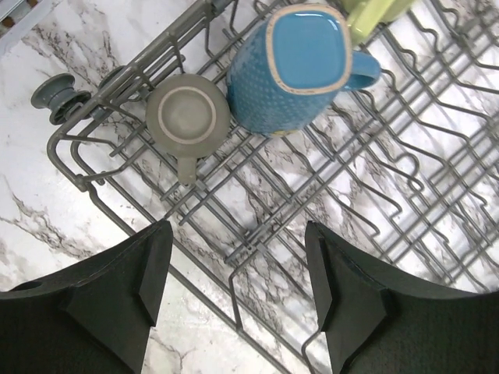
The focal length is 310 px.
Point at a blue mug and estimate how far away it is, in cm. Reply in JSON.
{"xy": [295, 62], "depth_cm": 16.9}
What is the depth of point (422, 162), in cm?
31.7
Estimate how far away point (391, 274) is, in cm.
8.2
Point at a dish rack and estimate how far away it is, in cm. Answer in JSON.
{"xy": [395, 167], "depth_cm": 31.3}
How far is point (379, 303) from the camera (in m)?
0.07
